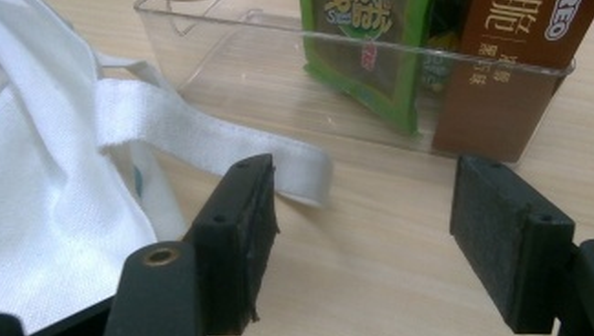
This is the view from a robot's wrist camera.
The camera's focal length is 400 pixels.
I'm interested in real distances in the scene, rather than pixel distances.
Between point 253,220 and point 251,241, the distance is 0.4 cm.
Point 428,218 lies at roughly 22.9 cm from the camera.
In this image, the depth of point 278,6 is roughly 40.6 cm.
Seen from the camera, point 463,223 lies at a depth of 10.2 cm.
